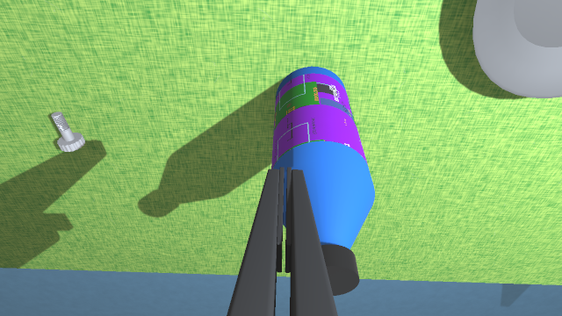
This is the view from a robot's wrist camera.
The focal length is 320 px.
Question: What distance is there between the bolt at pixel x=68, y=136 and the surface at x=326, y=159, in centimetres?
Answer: roughly 29 centimetres

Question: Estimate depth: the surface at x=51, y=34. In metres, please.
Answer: roughly 0.29 metres

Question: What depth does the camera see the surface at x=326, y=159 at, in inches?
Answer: roughly 8 inches

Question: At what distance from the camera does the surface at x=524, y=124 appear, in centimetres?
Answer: roughly 34 centimetres

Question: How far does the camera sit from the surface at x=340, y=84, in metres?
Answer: roughly 0.29 metres

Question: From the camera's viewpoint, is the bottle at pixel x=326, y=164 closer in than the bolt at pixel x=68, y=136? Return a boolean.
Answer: true

